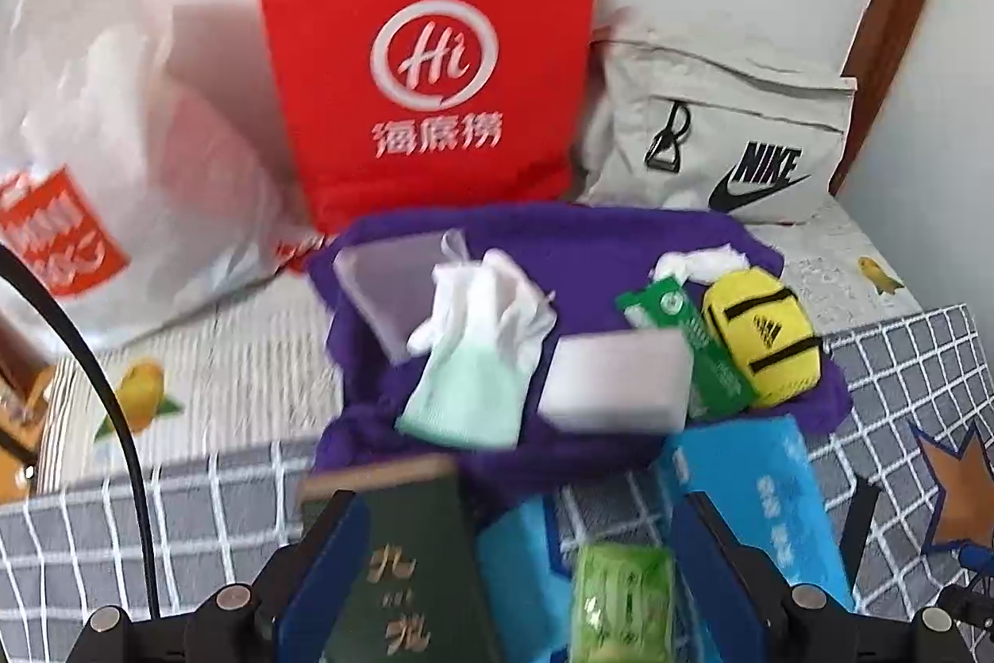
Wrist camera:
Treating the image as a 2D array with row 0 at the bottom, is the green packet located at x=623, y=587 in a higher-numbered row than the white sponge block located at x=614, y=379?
no
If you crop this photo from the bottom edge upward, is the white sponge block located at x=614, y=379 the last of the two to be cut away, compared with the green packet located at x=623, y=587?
yes
